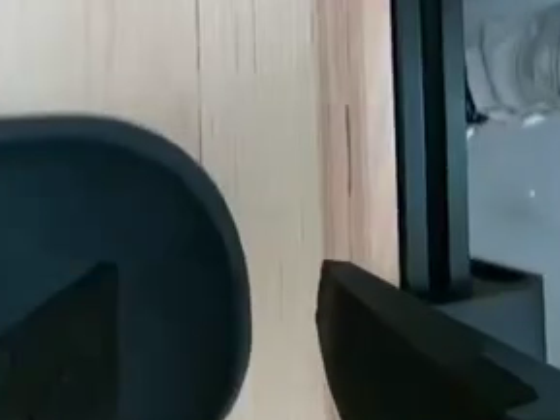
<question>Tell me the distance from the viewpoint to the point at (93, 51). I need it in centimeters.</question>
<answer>13.9 centimeters</answer>
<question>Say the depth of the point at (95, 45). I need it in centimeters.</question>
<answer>13.9 centimeters</answer>
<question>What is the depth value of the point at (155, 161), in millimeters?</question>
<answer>143 millimeters</answer>
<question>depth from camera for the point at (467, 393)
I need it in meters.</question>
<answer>0.068 meters</answer>
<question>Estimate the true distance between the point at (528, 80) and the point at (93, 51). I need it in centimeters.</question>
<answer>88.8 centimeters</answer>
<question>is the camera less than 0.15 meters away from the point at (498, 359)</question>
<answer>yes</answer>
